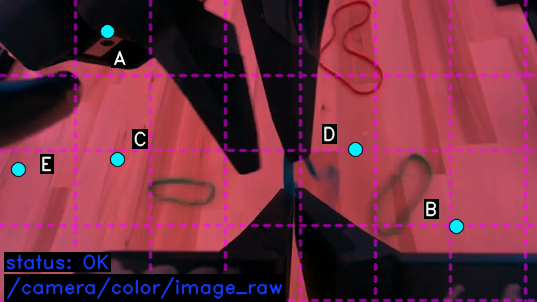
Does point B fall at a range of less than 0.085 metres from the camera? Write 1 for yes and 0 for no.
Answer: 0
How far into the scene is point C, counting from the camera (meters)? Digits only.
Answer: 0.321
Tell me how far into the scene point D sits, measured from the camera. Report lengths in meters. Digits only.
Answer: 0.253
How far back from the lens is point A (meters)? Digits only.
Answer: 0.096
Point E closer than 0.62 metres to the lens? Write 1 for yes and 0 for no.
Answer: 1
